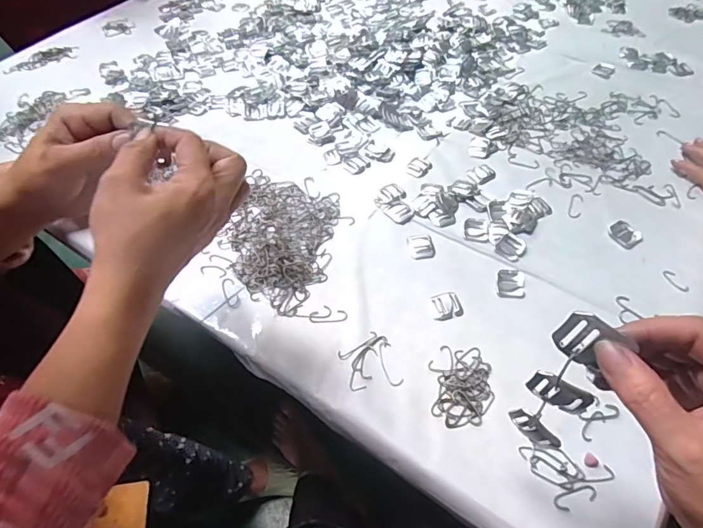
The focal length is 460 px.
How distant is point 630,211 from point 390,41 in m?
0.49

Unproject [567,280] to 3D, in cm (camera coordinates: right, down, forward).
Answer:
(25.2, 1.9, 52.7)

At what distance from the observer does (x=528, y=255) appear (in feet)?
1.79

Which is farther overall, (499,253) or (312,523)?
(312,523)

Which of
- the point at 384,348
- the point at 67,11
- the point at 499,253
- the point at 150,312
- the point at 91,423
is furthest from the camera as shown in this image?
the point at 67,11

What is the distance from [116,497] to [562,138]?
0.77 meters

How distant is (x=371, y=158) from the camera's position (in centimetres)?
67.0

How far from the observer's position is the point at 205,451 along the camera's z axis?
3.021 ft

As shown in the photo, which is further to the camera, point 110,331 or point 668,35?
point 668,35

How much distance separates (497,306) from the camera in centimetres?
50.7

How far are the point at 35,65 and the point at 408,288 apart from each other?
886 millimetres

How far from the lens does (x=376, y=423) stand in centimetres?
44.0

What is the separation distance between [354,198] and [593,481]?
1.354 feet

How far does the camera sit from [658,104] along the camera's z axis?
724 mm

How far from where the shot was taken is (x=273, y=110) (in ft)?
2.48

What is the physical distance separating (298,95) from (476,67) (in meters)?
0.32

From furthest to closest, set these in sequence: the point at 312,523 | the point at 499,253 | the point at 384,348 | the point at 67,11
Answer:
the point at 67,11 > the point at 312,523 > the point at 499,253 > the point at 384,348

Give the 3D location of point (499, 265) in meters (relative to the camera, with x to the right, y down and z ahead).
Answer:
(0.176, 0.001, 0.537)

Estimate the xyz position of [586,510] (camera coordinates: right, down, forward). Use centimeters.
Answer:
(20.0, 20.8, 38.4)

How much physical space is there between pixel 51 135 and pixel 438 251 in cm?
40.1

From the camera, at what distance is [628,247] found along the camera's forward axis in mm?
552

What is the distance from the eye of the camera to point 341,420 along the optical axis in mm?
449

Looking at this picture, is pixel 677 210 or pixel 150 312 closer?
pixel 150 312
